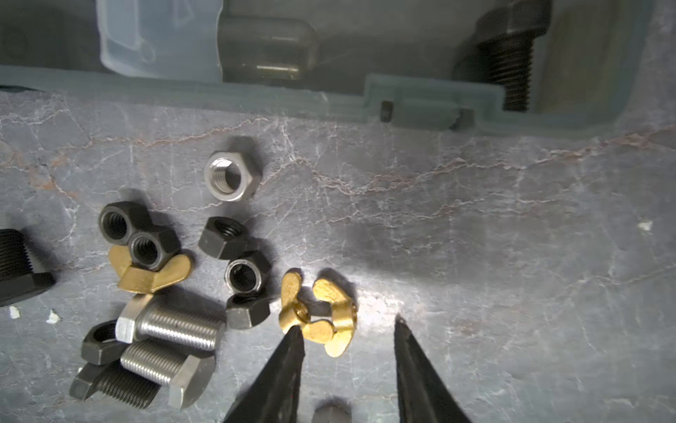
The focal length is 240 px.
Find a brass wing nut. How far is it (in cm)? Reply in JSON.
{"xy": [139, 281], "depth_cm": 13.0}
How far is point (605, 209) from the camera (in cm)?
11.5
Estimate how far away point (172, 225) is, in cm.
14.1
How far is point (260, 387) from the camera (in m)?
0.065
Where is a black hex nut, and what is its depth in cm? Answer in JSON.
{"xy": [125, 216], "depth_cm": 12.9}
